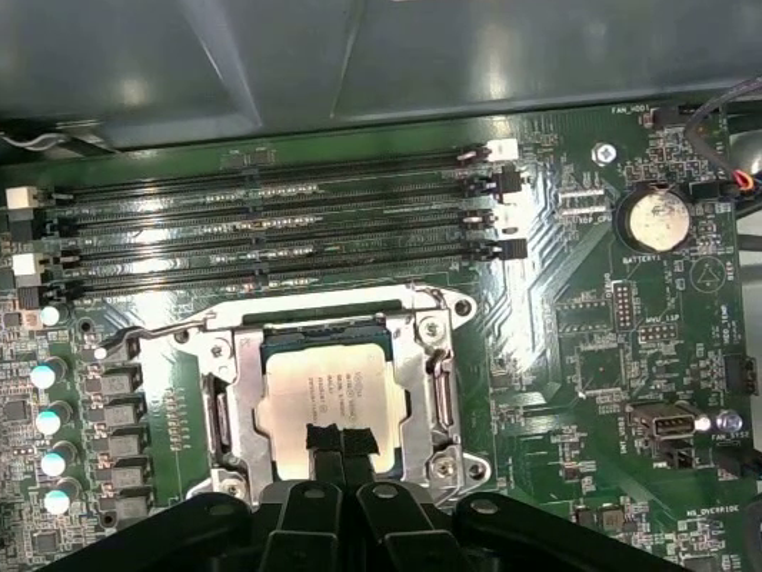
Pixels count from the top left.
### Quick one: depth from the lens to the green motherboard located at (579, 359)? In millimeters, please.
193 millimeters

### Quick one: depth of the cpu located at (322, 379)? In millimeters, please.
184 millimeters

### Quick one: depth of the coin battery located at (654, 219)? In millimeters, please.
186 millimeters

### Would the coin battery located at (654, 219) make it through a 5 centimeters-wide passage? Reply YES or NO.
YES

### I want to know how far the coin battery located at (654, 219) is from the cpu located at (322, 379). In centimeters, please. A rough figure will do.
12 centimeters

